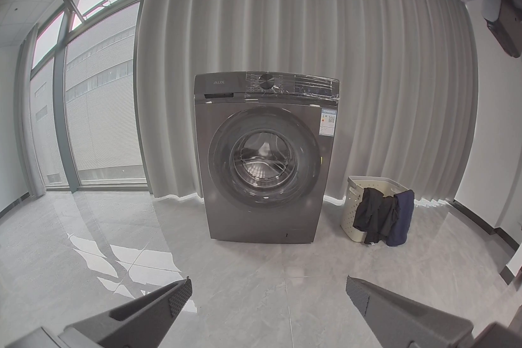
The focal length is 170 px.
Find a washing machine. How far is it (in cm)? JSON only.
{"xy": [264, 126], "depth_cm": 64.0}
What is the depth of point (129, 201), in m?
1.295
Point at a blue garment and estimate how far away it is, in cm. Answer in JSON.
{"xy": [397, 236], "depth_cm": 83.6}
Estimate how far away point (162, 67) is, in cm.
86.7
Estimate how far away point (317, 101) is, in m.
0.583
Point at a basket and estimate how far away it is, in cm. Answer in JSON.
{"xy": [389, 187], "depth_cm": 99.3}
